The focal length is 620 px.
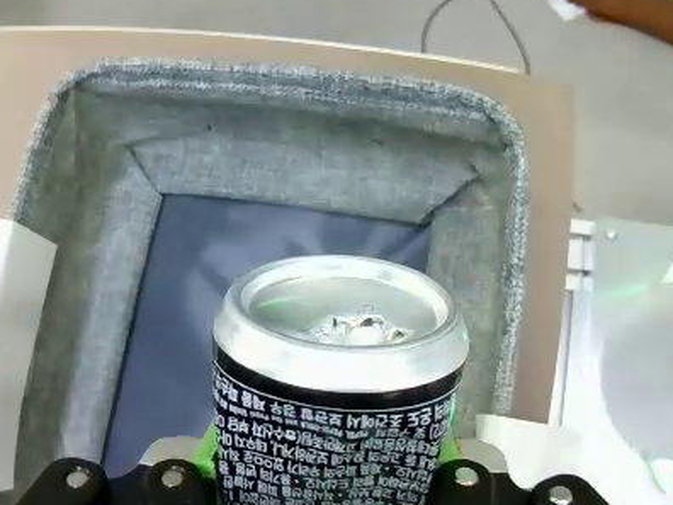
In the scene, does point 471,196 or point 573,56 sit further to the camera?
point 573,56

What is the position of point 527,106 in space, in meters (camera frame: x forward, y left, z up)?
(0.363, -0.119, 0.090)

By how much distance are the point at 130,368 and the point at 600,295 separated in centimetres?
34.4

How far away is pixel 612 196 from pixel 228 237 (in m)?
1.137

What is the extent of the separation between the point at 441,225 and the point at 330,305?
8.52 inches

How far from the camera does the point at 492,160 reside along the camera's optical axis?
0.286 meters

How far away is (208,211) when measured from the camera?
34.6 centimetres

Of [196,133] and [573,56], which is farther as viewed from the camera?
[573,56]

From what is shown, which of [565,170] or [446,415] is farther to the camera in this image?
[565,170]

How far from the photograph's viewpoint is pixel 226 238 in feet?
1.119

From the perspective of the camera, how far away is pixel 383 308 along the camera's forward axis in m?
0.121

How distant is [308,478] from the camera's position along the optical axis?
0.103 m

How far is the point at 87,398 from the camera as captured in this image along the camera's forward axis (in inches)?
12.43

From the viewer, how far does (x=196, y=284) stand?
0.336 meters

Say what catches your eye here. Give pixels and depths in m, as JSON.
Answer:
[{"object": "open CAN basket", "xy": [89, 196], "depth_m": 0.314}, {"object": "dark can", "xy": [339, 410], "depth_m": 0.097}]

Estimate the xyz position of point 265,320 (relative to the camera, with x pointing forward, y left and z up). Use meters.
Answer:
(0.110, 0.013, -0.012)

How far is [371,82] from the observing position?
0.855 feet

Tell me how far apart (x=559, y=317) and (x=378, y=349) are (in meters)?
0.264
